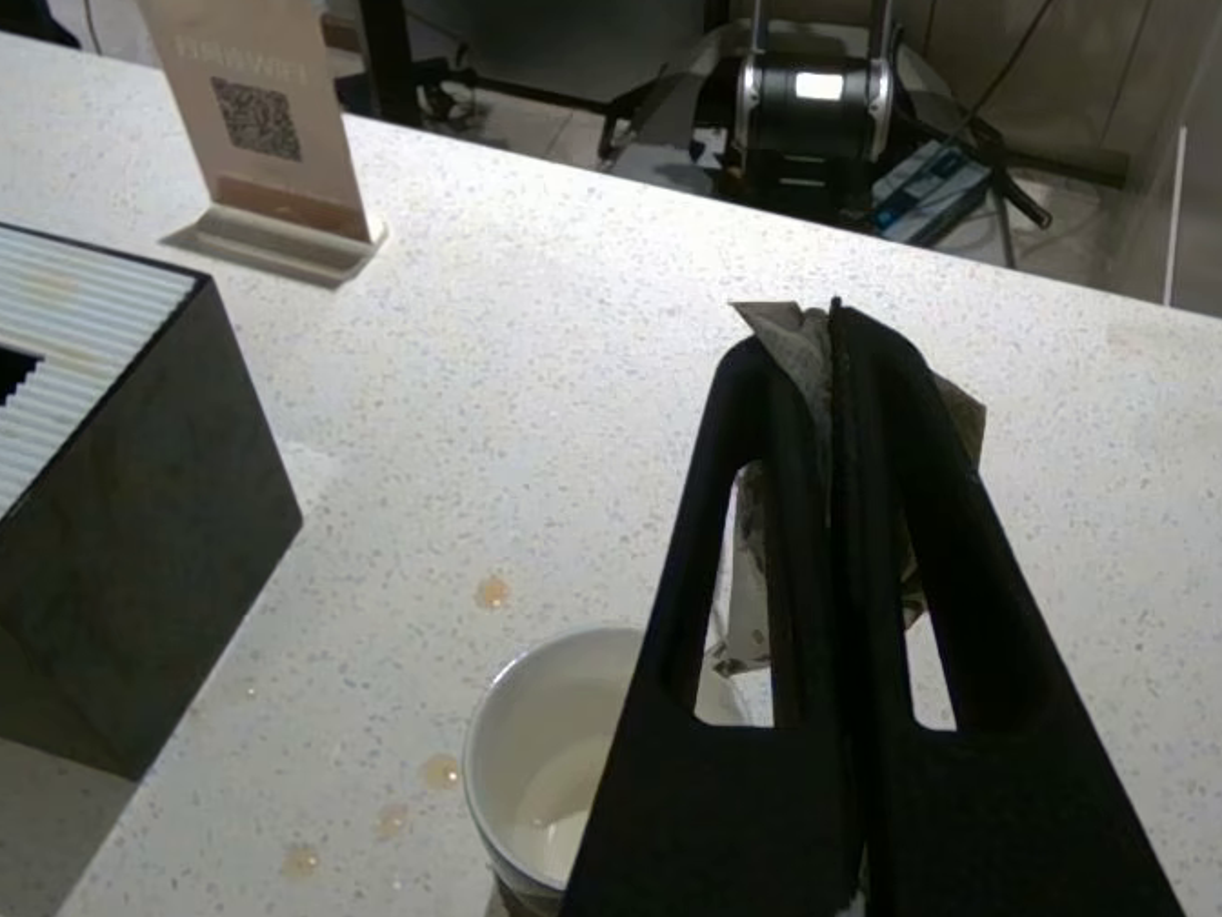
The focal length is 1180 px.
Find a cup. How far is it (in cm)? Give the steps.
Location: (544, 717)
Opposite edges: (496, 874), (572, 631)
Span in pixels = √((572 - 496)² + (874 - 631)²) = 255 px
Actual span ≈ 7.9 cm
Depth = focal length · actual span / span in pixels = 1180 · 7.9 / 255 = 36.6 cm
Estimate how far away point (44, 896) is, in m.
0.423
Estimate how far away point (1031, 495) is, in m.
0.549
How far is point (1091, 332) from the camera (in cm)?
62.2
